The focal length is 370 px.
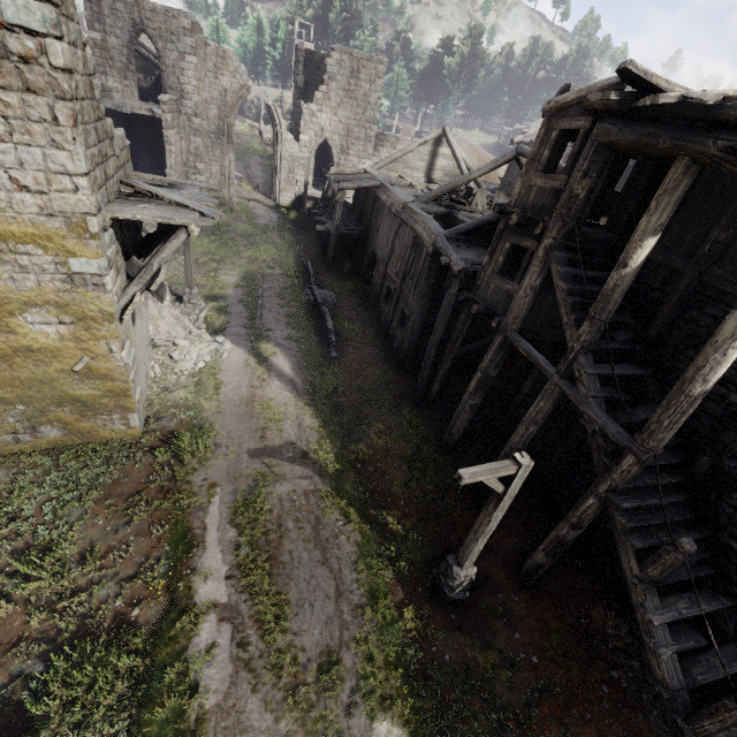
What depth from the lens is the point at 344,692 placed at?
7281 millimetres

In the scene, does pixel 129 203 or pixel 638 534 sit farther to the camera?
pixel 129 203

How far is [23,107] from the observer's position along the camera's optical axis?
6.55 metres

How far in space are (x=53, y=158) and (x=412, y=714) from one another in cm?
1288

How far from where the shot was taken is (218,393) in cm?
1317

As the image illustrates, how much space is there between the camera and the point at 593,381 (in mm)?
8227

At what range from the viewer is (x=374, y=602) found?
28.8ft

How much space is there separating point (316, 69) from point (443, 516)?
1430 inches

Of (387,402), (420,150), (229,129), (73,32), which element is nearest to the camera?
(73,32)

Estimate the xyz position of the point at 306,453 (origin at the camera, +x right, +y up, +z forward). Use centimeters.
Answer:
(-198, -272, 1186)

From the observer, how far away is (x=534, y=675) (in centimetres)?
823

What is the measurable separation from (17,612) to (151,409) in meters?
5.85

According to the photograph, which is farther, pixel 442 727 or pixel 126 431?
pixel 126 431

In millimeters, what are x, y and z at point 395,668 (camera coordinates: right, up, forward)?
(575, -6373, 7828)

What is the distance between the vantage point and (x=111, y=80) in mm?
23797

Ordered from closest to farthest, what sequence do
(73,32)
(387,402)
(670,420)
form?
(670,420) → (73,32) → (387,402)

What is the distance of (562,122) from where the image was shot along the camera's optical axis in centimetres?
912

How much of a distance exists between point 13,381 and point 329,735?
1054 cm

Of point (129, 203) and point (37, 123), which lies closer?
point (37, 123)

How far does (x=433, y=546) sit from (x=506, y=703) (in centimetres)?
342

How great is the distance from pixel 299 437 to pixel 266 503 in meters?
2.71

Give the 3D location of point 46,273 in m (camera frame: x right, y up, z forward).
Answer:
(-7.05, 2.08, 8.07)

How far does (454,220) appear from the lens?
17.4 metres
